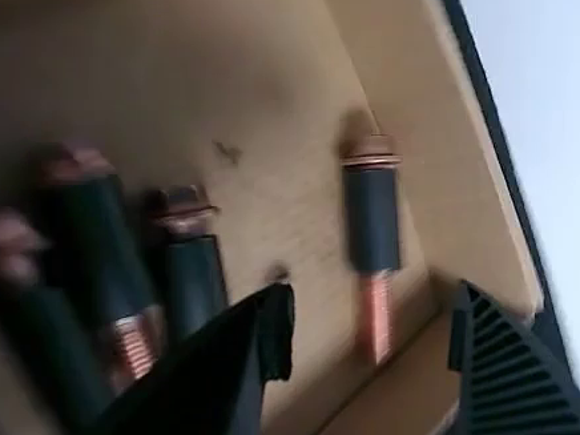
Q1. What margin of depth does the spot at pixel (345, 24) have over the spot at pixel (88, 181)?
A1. About 7.3 centimetres further away.

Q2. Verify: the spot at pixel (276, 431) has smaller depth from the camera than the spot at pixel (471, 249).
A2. Yes.

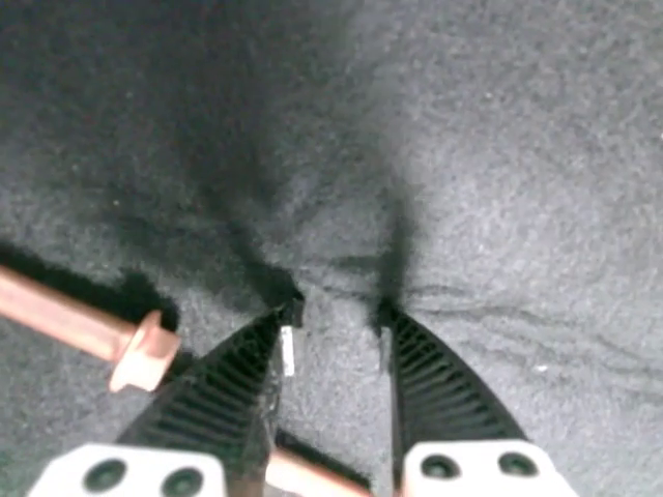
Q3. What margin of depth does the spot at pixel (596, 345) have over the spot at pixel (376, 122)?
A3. About 2.9 centimetres further away.

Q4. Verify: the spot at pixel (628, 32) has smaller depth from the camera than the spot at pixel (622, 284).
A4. Yes.

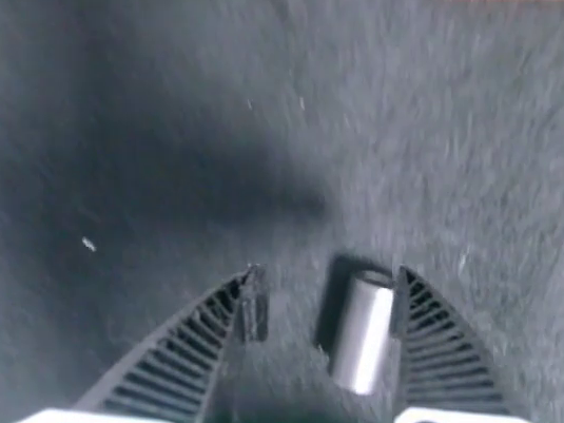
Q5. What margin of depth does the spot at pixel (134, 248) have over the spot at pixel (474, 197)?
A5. About 2.5 centimetres further away.

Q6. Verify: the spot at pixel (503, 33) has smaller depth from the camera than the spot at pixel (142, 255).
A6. Yes.

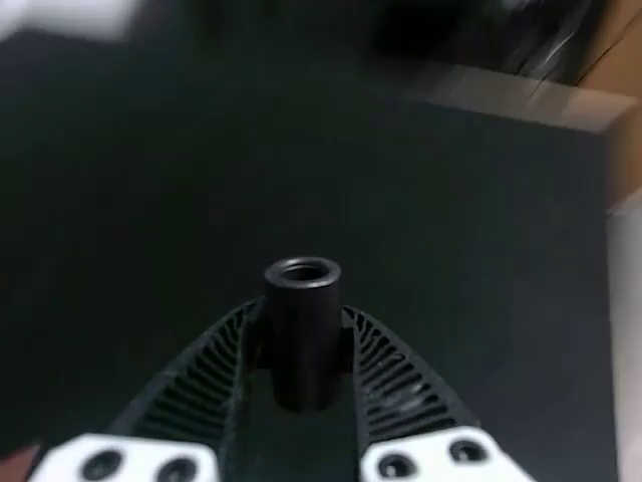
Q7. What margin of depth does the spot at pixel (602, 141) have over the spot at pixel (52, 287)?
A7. About 10.4 centimetres further away.

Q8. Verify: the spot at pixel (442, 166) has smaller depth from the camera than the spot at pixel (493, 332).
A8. No.

